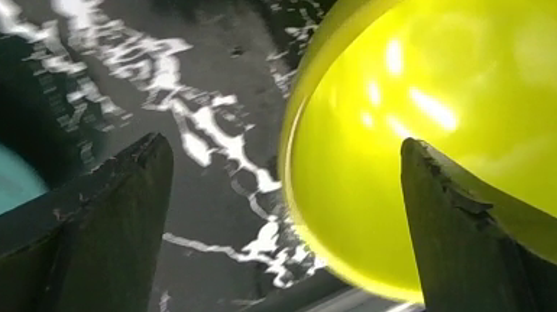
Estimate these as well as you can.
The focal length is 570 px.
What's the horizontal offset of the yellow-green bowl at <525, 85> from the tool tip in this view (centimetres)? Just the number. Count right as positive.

7.3

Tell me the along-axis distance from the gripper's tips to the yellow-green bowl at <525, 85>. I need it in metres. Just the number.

0.029

